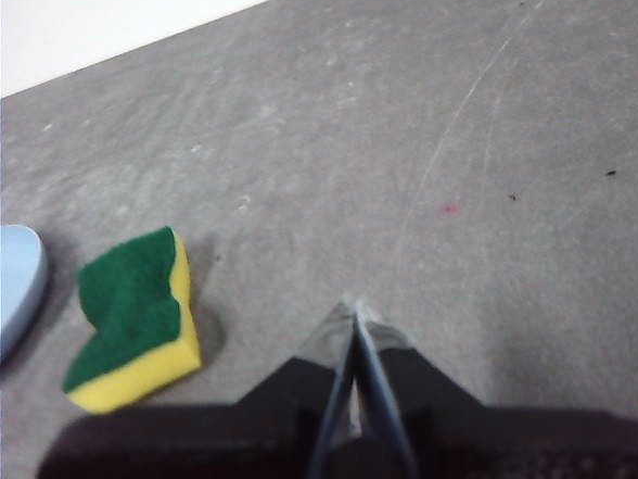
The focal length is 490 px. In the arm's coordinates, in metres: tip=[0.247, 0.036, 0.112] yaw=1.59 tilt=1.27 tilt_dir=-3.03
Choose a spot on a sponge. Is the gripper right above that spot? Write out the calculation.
Sponge: at (136, 316)
Spot straight below the gripper: (430, 472)
Offset right in the picture ≈ -0.145 m
Offset up in the picture ≈ 0.086 m
Picture right, in the arm's axes = (cos(yaw), sin(yaw)) = (cos(1.59), sin(1.59)) = (-0.019, 1.000)
Picture up, in the arm's axes = (-sin(yaw), cos(yaw)) = (-1.000, -0.019)
Move = offset right · picture right + offset up · picture up = -0.145 · (-0.019, 1.000) + 0.086 · (-1.000, -0.019) = (-0.083, -0.147) m
Target = tip + move = (0.247, 0.036) + (-0.083, -0.147) = (0.164, -0.111) m
Distance to move = √((-0.083)² + (-0.147)²) = 0.169 m
Lined up (within 0.02 m)? 0.169 ≥ 0.02, so no
